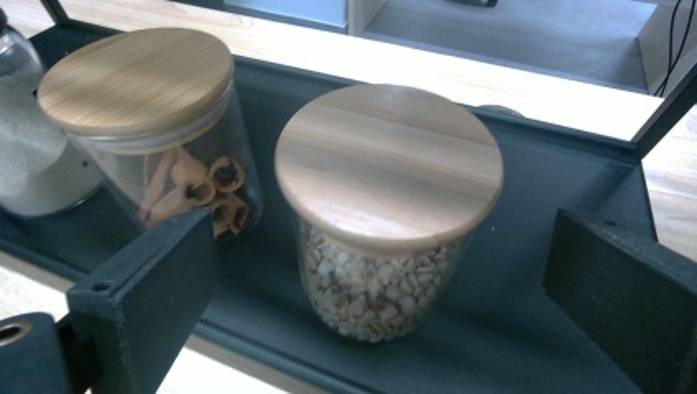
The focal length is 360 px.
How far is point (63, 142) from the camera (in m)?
0.169
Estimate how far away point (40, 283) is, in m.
0.176
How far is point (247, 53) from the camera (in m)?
0.311
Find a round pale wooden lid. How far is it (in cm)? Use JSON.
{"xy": [138, 84], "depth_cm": 12.0}
